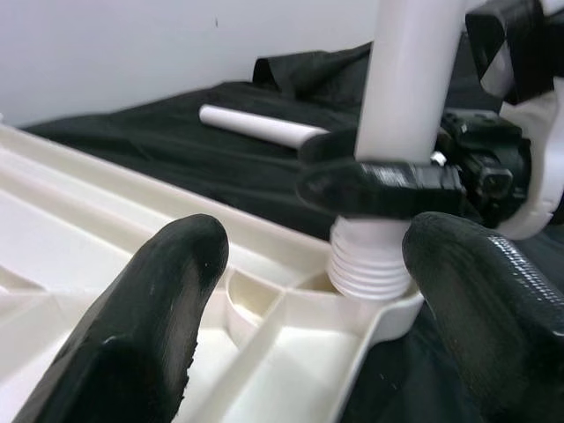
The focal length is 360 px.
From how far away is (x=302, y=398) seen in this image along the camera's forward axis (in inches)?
7.63

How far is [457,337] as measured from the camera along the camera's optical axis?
0.243ft

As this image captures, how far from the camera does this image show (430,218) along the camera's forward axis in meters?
0.093

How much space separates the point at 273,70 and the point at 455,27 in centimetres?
58.5

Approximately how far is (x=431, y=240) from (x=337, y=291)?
155 mm

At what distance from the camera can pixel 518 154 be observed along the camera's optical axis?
0.554ft

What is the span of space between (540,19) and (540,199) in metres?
0.076

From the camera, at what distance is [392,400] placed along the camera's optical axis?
8.10 inches

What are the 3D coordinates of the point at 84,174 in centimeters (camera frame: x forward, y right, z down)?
(33.4, -19.2, -3.4)

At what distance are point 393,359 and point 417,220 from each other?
16.1 cm

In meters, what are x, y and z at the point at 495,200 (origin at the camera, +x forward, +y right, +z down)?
(0.168, 0.097, -0.005)

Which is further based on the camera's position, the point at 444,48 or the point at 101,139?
the point at 101,139

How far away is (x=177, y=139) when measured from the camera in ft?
1.627

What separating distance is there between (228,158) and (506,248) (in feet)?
1.354

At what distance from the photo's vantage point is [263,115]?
59.1 cm

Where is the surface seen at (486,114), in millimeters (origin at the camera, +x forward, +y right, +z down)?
(190, 106, -52)

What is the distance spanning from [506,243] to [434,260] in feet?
0.055

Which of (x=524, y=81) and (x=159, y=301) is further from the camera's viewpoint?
(x=524, y=81)

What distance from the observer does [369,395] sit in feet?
0.684

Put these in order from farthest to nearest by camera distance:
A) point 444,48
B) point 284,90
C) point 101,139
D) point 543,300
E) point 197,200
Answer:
1. point 284,90
2. point 101,139
3. point 197,200
4. point 444,48
5. point 543,300

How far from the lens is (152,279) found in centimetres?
6.4

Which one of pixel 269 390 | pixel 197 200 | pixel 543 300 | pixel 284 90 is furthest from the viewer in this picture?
pixel 284 90

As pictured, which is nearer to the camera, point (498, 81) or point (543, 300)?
point (543, 300)
